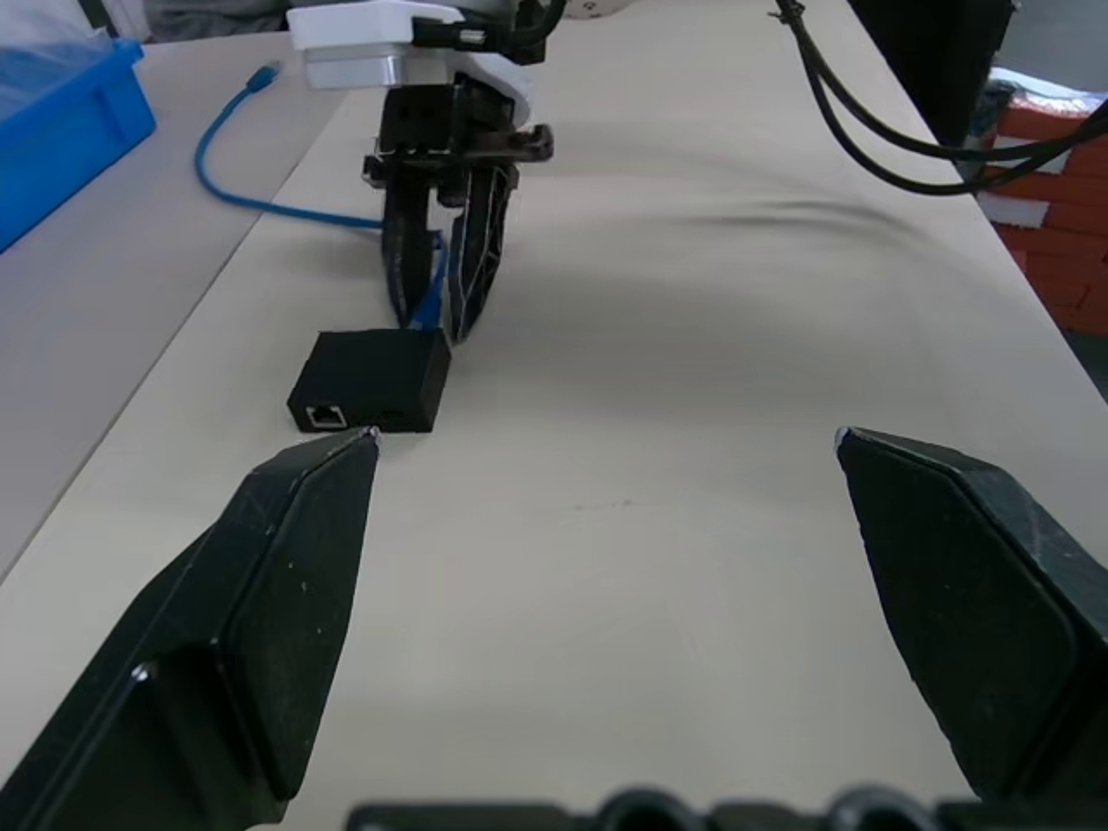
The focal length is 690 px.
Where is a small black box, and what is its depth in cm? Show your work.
Pixel: (378, 380)
Endpoints: (298, 380), (444, 380)
Span in pixels = 444 - 298 = 146 px
Actual span ≈ 5.7 cm
Distance = focal length * actual span / span in pixels = 690 * 5.7 / 146 = 26.9 cm
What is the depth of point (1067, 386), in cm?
25.3
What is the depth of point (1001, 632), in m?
0.07
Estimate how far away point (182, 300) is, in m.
0.35
